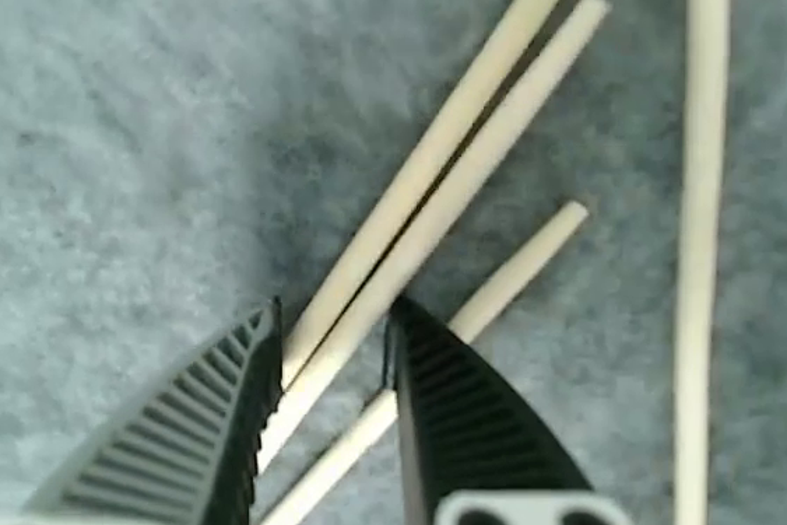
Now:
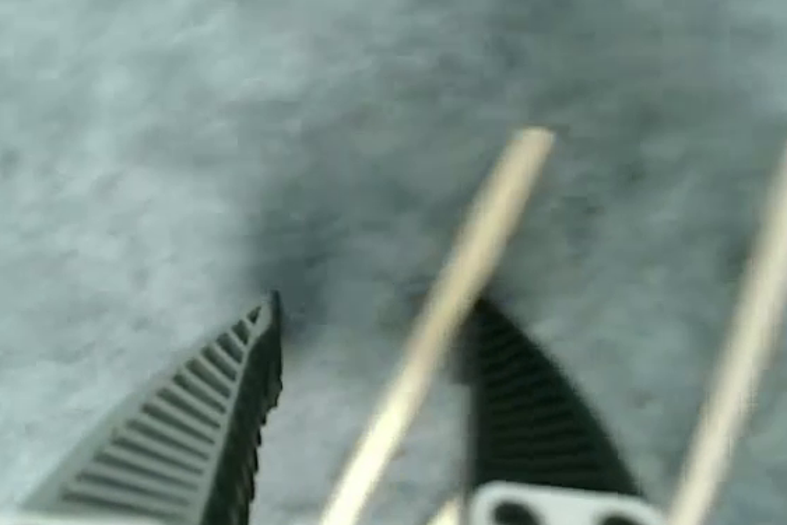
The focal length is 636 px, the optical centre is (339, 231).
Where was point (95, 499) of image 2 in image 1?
on the gripper
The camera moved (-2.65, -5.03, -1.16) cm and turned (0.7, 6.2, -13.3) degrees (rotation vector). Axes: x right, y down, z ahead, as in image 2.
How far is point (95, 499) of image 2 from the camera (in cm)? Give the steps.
Same point in image 1: it moves with the camera, so can't triangulate
Depth ≈ 8.1 cm
